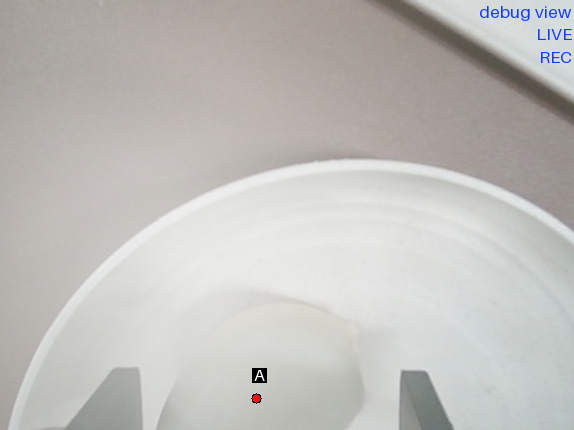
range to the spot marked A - 0.16 m
